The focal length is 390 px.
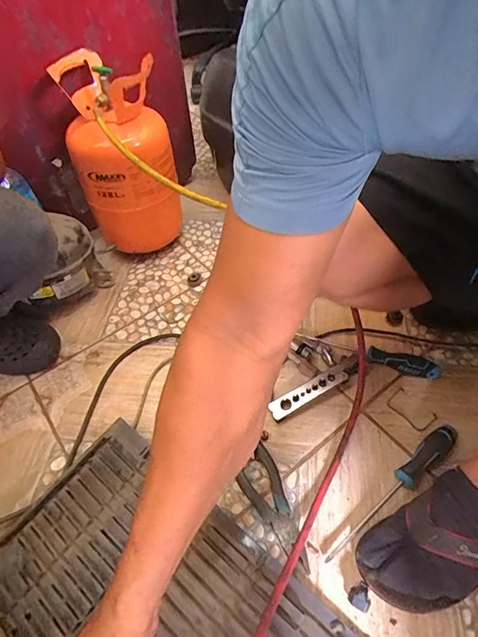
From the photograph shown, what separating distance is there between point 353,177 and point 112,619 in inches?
14.72

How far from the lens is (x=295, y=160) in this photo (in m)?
0.236

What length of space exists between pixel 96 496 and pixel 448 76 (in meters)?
0.573

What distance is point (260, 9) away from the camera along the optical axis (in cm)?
20.1

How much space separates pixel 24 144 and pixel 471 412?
886 millimetres

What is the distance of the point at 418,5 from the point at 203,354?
0.829 feet

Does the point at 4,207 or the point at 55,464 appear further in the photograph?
the point at 55,464

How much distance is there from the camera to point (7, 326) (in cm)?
69.0

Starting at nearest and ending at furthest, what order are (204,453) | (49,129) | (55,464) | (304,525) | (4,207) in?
(204,453)
(4,207)
(304,525)
(55,464)
(49,129)

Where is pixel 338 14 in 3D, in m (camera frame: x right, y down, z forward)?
(0.046, -0.140, 0.181)

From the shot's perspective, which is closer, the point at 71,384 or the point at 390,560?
the point at 390,560

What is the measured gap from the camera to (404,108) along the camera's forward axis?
19.9 cm

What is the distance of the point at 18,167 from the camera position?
0.752 metres

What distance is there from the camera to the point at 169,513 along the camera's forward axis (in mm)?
320

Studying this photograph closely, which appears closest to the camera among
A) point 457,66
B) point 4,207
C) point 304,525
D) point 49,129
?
point 457,66

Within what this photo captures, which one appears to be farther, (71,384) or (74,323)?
(74,323)

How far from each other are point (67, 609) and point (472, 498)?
0.487 meters

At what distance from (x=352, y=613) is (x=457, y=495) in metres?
0.184

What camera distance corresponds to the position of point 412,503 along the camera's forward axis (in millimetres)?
488

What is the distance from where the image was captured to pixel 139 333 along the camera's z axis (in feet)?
2.399

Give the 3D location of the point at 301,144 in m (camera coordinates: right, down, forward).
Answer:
(0.036, -0.102, 0.228)

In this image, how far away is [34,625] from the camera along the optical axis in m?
0.453

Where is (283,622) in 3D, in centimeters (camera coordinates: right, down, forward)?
(5.0, 34.2, 44.0)
